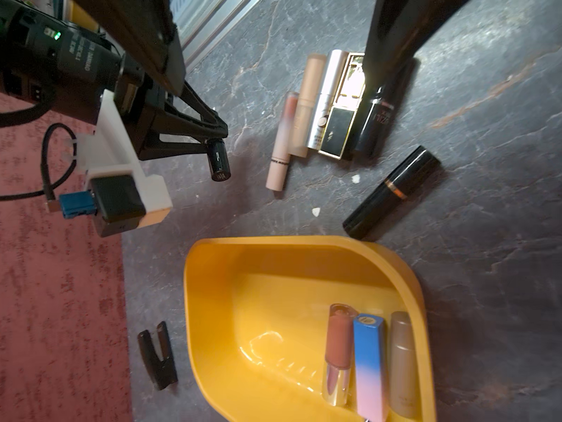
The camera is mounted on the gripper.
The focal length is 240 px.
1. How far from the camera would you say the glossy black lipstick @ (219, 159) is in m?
0.239 meters.
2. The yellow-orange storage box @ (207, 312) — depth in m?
0.289 meters.
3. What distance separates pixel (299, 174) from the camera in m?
0.249 meters.
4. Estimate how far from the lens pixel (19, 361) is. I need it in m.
0.500 meters.
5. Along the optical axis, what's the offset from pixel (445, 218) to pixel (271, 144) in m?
0.101 meters.
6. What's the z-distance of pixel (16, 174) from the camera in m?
0.531 meters.
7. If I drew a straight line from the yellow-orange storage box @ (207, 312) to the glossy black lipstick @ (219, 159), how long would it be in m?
0.175 meters.
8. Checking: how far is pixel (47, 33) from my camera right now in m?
0.151 meters.
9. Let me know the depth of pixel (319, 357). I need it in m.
0.232 meters.
